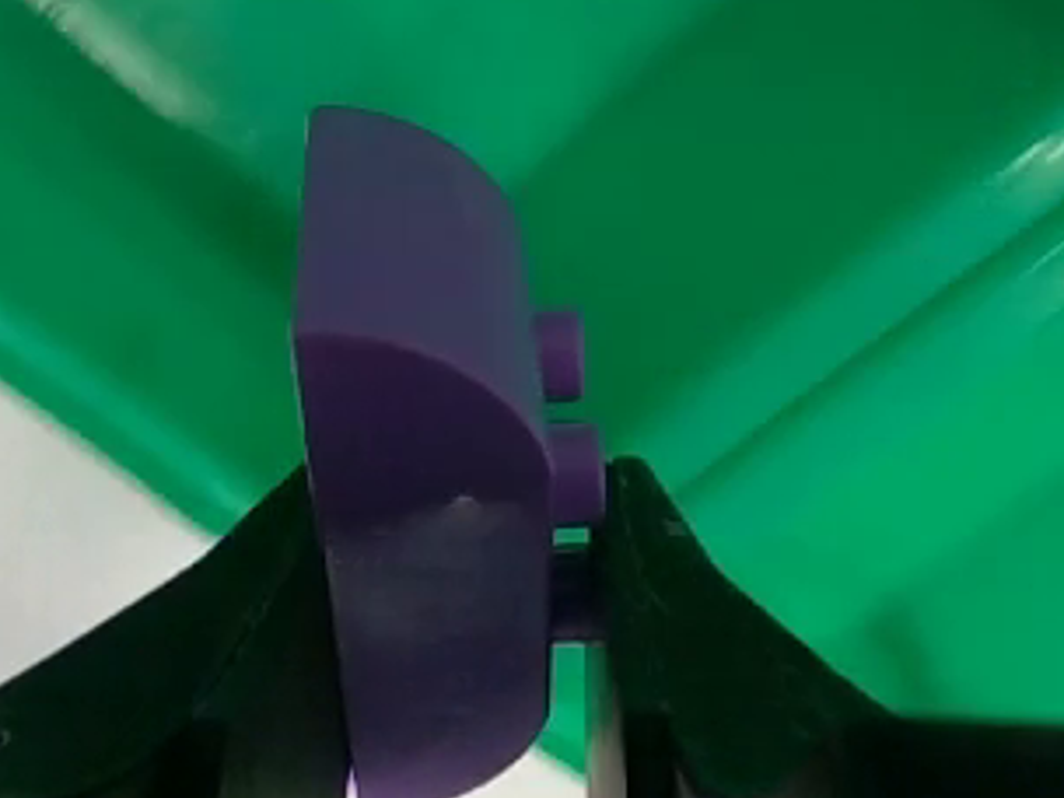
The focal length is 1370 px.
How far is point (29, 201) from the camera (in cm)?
19.4
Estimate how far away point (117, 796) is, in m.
0.060
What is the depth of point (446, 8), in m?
0.205
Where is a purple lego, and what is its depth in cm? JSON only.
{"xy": [432, 365], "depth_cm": 10.2}
